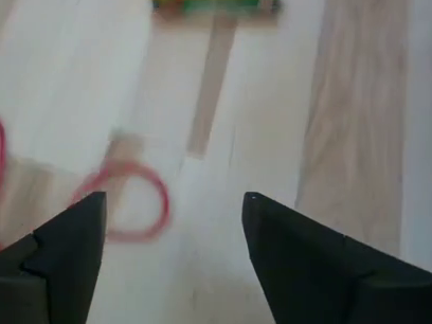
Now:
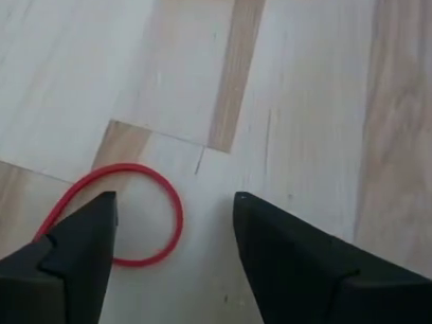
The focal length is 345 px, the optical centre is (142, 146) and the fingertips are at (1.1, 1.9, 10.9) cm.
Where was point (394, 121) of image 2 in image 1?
[328, 130]
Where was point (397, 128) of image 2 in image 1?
[330, 136]
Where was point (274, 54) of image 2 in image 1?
[240, 78]
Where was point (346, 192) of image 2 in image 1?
[289, 185]
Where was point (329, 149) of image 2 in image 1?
[278, 154]
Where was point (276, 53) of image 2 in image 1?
[242, 77]
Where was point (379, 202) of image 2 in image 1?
[313, 192]
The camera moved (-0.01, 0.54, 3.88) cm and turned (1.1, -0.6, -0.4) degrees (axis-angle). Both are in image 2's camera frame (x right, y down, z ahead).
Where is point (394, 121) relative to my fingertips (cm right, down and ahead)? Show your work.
Same point in image 1: (328, 130)
Lens distortion: small
Without the rotation = (328, 130) rotated by (-1.1, 0.6, 0.4) degrees = (333, 138)
Disparity in x = 333 - 394 = -61 px
Pixels from centre = 333 - 142 = 191 px
Depth = (focal length * move right - pixels from centre * move ahead) / disparity = (345 * (-0.01) - 191 * 3.88) / (-61) = (-3.45 - 741.08) / (-61) = -744.53 / (-61) = 12.2 cm
Right of the camera = (x - centre x) * depth / focal length = (394 - 142) * 12.2 / 345 = 8.9 cm
Down from the camera = (y - centre y) * depth / focal length = (121 - 146) * 12.2 / 345 = -0.9 cm
Offset = (right, down, depth) - fingertips = (8.9, -0.9, 12.2) - (1.1, 1.9, 10.9) = (7.8, -2.8, 1.3) cm
Between the fingers? no
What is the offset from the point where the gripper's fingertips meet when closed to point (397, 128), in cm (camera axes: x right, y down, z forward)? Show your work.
Same point in image 1: (330, 136)
Lens distortion: small
Without the rotation = (330, 136) rotated by (-1.1, 0.6, 0.4) degrees = (335, 144)
Disparity in x = 335 - 397 = -62 px
Pixels from centre = 335 - 142 = 193 px
Depth = (focal length * move right - pixels from centre * move ahead) / disparity = (345 * (-0.01) - 193 * 3.88) / (-62) = (-3.45 - 748.84) / (-62) = -752.29 / (-62) = 12.1 cm
Right of the camera ≈ 9.1 cm
Down from the camera ≈ -0.6 cm
Offset = (right, down, depth) - fingertips = (9.1, -0.6, 12.1) - (1.1, 1.9, 10.9) = (8.0, -2.5, 1.2) cm
Between the fingers? no
